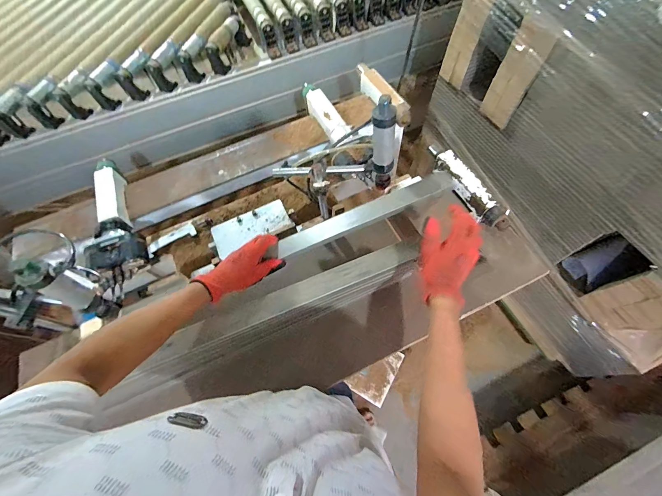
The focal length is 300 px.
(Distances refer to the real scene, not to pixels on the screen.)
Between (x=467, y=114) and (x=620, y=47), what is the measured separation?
0.51 metres

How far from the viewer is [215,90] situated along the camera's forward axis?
4.092 feet

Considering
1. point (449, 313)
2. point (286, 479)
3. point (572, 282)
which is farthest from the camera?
point (572, 282)

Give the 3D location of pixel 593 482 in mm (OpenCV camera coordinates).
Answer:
(785, 701, 892)

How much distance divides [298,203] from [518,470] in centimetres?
119.1

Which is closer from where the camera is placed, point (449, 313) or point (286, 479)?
point (286, 479)

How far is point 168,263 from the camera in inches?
42.86

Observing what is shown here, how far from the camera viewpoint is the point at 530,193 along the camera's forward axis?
1107mm

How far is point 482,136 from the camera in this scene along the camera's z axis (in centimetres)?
118.0

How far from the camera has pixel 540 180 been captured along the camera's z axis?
1.06 metres

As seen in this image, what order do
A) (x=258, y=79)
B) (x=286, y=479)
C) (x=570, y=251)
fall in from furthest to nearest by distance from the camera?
(x=258, y=79)
(x=570, y=251)
(x=286, y=479)

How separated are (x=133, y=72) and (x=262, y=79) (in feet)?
1.57

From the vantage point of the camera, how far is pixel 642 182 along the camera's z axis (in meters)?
0.80

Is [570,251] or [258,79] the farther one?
[258,79]

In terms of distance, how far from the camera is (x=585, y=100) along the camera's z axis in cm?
83.7

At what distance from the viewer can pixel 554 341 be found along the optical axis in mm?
1261

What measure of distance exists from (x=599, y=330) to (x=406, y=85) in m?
1.49

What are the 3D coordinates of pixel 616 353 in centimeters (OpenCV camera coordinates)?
(98.8, 36.5, 103.3)

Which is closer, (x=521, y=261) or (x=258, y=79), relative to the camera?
(x=521, y=261)

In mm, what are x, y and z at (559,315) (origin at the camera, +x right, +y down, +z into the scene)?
(907, 270, 1186)

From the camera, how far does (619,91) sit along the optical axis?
75.3cm

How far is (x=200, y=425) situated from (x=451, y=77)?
1348mm

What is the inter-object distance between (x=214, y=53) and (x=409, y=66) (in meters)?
0.97
